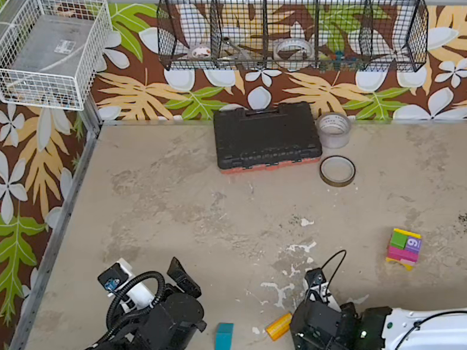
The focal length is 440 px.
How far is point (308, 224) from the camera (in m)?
1.024
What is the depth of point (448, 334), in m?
0.523
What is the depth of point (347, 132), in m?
1.166
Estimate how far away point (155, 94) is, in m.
1.190
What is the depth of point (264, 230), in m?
1.012
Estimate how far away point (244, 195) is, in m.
1.073
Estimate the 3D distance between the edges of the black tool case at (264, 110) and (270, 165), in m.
0.186
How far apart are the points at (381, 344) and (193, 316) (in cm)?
25.8
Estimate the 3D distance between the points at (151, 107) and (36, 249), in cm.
46.9
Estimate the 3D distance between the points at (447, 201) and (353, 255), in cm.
29.2
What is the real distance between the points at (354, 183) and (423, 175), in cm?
18.5
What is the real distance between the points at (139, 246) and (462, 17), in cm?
91.0
